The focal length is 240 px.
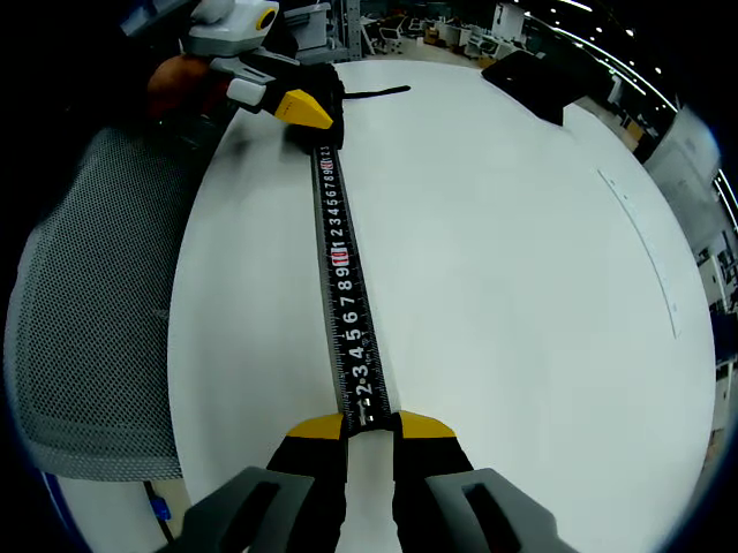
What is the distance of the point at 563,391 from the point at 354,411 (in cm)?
14.4

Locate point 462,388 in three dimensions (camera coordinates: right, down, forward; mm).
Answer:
(54, 57, 128)

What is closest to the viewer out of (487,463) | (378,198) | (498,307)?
(487,463)

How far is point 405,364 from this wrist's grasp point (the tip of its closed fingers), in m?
0.027

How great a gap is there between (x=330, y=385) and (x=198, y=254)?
0.153m

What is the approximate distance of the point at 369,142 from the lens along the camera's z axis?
8.22 inches

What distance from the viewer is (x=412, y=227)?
0.551 feet

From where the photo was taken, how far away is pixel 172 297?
6.05 inches

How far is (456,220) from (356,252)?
0.079 meters

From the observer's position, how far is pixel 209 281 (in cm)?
15.7

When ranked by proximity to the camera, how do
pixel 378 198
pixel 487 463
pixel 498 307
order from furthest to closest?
pixel 378 198 > pixel 498 307 > pixel 487 463

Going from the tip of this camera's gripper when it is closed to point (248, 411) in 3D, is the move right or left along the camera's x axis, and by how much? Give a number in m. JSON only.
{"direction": "left", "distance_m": 0.080}

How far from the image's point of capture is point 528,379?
0.127m

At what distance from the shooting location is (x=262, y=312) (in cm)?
14.7

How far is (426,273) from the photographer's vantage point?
155mm

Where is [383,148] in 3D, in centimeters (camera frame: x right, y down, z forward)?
(1.2, -13.7, 20.4)

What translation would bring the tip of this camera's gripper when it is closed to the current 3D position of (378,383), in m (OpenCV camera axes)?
(0.000, -0.017, -0.012)

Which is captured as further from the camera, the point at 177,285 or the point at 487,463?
the point at 177,285

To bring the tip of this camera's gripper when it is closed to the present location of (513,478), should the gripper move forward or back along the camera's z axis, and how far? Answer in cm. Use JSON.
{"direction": "back", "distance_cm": 2.2}

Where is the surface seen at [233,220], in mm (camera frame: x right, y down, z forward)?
(-117, -60, 178)

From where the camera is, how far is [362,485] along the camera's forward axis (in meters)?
0.108

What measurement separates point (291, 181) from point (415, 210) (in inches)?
4.34

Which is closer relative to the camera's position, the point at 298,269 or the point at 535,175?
the point at 298,269

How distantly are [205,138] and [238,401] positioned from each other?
352mm

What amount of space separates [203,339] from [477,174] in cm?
26.1

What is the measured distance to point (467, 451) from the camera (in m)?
0.114

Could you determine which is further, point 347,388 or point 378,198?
point 378,198
